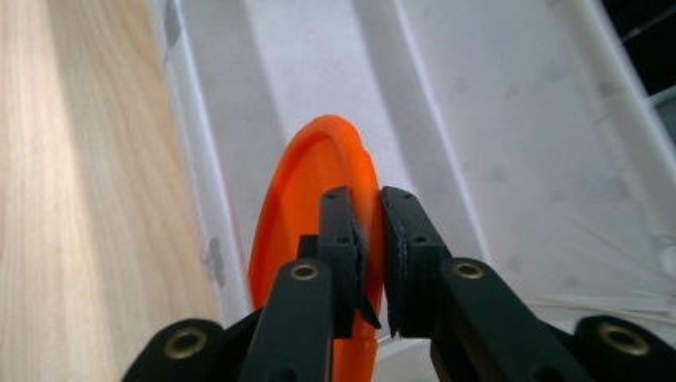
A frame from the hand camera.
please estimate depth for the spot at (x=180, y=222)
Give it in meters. 0.293 m.
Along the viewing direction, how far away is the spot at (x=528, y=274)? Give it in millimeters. 331 mm.
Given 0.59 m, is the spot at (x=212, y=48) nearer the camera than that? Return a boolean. True
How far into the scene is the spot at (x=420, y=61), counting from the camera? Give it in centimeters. 40.9 cm.
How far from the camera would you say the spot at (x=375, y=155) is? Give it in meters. 0.366 m.
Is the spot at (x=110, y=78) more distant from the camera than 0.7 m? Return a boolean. False
